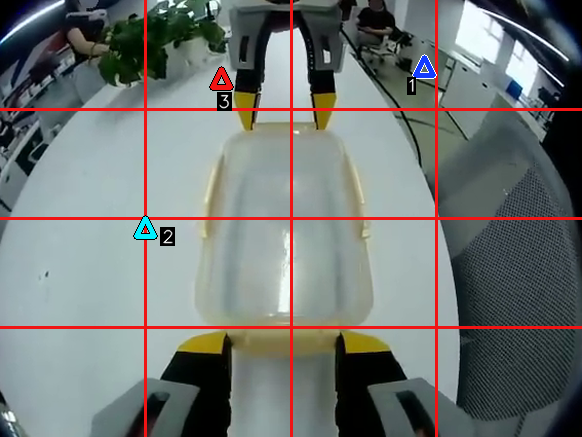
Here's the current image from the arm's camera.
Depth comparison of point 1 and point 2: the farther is point 1.
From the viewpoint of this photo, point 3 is 0.44 m away.
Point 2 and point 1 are 3.91 m apart.
